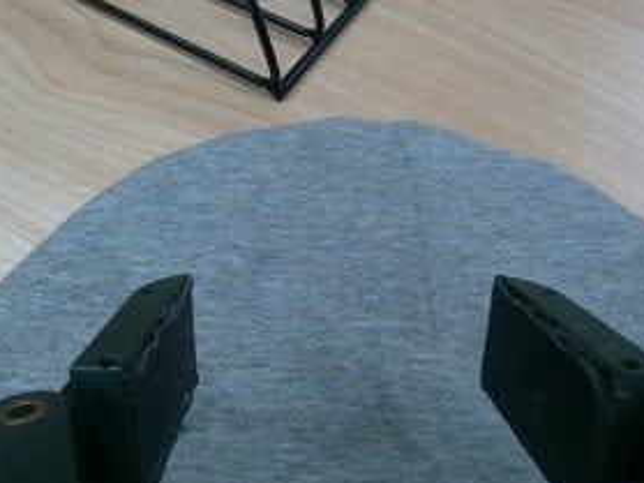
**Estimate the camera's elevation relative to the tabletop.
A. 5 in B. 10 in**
A. 5 in

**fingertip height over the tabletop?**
1 in

